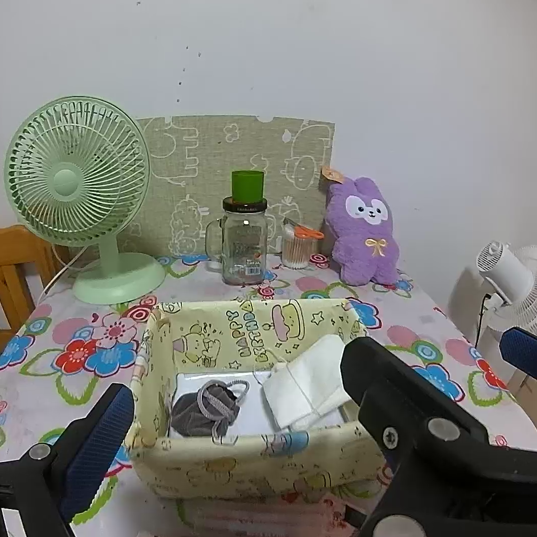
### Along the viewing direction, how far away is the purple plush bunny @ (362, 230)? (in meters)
0.522m

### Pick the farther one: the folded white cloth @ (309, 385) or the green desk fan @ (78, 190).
The green desk fan

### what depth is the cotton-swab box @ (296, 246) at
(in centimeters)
56.8cm

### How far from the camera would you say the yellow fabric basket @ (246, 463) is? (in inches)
7.0in

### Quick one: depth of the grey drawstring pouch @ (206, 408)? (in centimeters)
25.5cm

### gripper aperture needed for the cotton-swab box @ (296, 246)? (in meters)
0.072m

